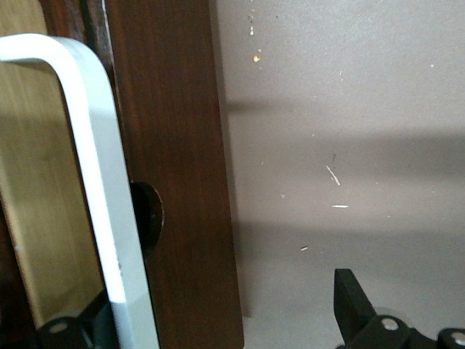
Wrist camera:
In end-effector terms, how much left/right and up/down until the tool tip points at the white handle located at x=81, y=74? 0.045 m to the left, 0.092 m up
